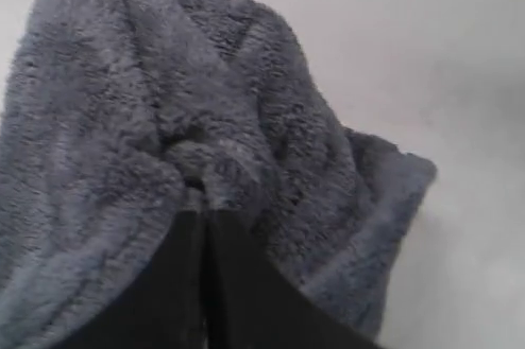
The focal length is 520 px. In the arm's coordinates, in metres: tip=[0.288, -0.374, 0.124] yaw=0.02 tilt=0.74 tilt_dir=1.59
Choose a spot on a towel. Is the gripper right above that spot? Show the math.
Towel: pixel (150, 112)
Going straight down, the gripper lands at: (204, 307)
Offset right in the picture ≈ -0.020 m
Offset up in the picture ≈ 0.058 m
Picture right, in the arm's axes = (cos(yaw), sin(yaw)) = (cos(0.02), sin(0.02)) = (1.000, 0.020)
Picture up, in the arm's axes = (-sin(yaw), cos(yaw)) = (-0.020, 1.000)
Move = offset right × picture right + offset up × picture up = -0.020 × (1.000, 0.020) + 0.058 × (-0.020, 1.000) = (-0.021, 0.058) m
New position = tip + move = (0.288, -0.374) + (-0.021, 0.058) = (0.267, -0.316) m
Length of the move = √((-0.021)² + 0.058²) = 0.062 m
Lined up (within 0.02 m)? 0.062 ≥ 0.02, so no
